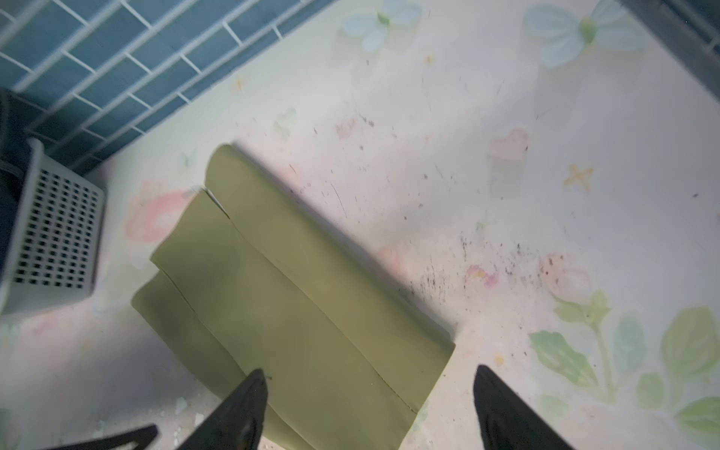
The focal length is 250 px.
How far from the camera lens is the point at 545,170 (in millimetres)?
250

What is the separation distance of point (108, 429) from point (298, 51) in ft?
1.919

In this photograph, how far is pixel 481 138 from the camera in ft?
0.909

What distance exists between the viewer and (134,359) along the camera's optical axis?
366 millimetres

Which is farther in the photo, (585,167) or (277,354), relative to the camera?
(277,354)

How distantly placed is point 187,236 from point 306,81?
0.921ft

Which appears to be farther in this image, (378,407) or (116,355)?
(116,355)

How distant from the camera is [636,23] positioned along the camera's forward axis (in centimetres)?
25.5

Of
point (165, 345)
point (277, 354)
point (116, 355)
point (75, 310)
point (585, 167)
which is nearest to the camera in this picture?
point (585, 167)

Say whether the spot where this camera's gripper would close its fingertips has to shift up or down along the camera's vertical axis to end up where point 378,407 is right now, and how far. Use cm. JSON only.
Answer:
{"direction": "down", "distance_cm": 10.6}

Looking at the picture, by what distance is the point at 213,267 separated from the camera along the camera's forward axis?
353 mm

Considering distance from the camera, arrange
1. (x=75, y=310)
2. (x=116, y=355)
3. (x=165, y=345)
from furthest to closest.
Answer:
(x=75, y=310) > (x=116, y=355) > (x=165, y=345)

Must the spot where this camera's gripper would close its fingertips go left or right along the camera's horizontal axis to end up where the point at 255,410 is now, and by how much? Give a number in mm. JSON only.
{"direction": "left", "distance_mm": 36}

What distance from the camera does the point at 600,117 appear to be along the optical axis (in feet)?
0.806

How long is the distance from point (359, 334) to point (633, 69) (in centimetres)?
36.6

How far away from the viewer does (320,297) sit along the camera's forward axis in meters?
0.294

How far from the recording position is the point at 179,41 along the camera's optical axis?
1.345ft

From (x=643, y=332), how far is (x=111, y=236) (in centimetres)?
71.9

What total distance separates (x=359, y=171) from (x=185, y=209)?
28.6 centimetres

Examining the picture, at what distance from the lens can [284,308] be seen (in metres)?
0.306

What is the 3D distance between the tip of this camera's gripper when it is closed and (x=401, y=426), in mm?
187

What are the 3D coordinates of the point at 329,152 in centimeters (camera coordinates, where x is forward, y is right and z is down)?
(33.8, -4.9, -10.3)

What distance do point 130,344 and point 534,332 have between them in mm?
526

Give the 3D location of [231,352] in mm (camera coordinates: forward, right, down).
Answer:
(313, -166, 135)

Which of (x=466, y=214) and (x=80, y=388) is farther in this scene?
(x=80, y=388)

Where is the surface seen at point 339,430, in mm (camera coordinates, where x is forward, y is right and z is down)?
(251, -27, 181)

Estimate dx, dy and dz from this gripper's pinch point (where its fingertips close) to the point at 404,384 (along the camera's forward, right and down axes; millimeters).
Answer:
(149, 38, 83)
